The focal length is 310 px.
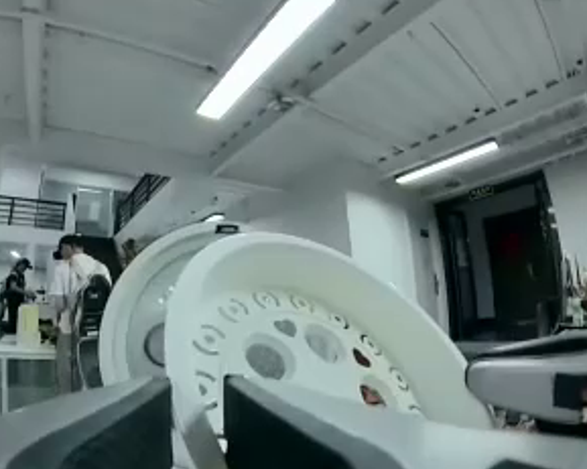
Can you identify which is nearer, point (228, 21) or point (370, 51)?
point (228, 21)

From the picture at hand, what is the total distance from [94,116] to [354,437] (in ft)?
10.359

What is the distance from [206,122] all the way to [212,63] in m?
0.821

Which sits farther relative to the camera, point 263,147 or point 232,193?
point 232,193

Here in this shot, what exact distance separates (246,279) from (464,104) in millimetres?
3609

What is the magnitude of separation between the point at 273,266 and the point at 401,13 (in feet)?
7.372

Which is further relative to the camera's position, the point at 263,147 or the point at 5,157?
the point at 263,147

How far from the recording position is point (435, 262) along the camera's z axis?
198.76 inches

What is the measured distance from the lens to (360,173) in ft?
13.029

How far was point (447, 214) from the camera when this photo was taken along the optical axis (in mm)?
5338

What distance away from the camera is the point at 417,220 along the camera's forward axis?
15.886 ft

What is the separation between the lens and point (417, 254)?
464.8 centimetres

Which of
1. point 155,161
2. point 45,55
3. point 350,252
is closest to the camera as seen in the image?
point 45,55

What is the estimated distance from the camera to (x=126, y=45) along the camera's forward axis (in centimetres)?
170.6

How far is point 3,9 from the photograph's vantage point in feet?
3.421

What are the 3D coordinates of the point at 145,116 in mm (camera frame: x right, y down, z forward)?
(-1350, -1147, 2547)

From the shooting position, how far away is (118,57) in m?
1.790

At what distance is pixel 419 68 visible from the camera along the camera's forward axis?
2.436 meters

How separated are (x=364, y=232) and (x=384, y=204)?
0.713m

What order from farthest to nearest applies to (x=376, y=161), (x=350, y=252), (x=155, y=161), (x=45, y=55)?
(x=376, y=161)
(x=350, y=252)
(x=155, y=161)
(x=45, y=55)

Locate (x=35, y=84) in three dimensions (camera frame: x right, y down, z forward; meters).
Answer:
(-1.784, -1.138, 1.544)

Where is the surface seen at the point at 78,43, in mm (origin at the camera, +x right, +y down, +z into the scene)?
(-1391, -1369, 1543)

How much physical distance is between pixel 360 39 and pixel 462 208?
4.216 metres
